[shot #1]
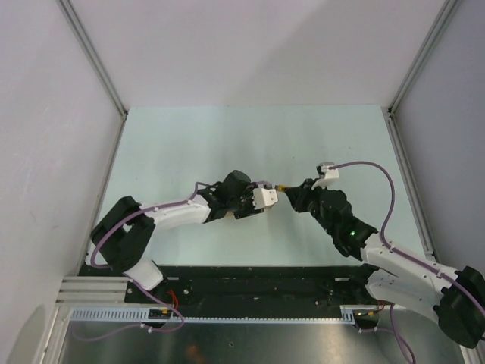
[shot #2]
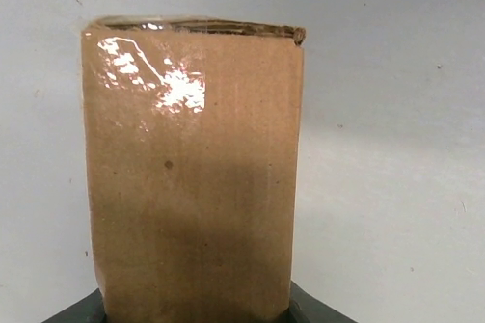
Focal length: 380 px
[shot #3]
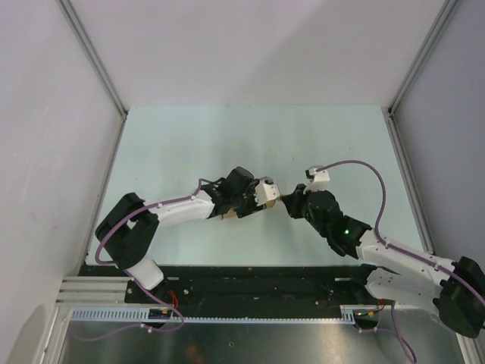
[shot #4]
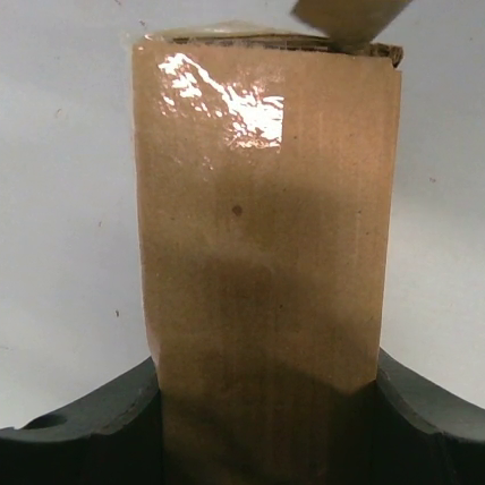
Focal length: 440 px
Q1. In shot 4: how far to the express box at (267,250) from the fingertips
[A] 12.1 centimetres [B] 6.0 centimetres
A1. [B] 6.0 centimetres

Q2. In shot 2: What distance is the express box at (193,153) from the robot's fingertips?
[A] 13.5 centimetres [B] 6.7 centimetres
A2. [B] 6.7 centimetres

